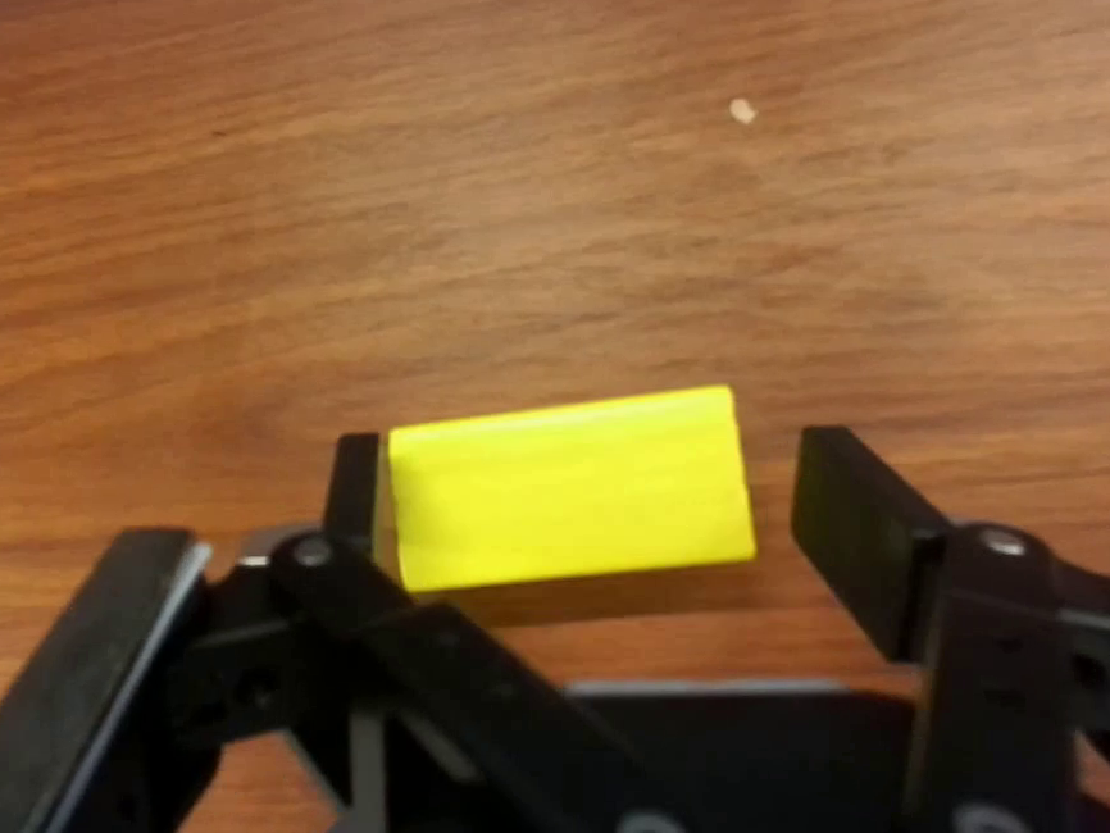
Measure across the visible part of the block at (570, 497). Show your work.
Physical size ≈ 3.0 cm
Edge pixels: (560, 408), (579, 574)
Size in pixels = √((579 − 560)² + (574 − 408)²) = 167 px
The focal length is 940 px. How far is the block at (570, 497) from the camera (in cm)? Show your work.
Depth = focal length × physical size ÷ size in pixels = 940 × 3.0 ÷ 167 = 16.9 cm
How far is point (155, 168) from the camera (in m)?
0.23
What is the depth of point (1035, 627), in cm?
9.6
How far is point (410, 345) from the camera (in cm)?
20.8
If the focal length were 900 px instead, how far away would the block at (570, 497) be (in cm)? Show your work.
Depth = focal length × physical size ÷ size in pixels = 900 × 3.0 ÷ 167 = 16.2 cm
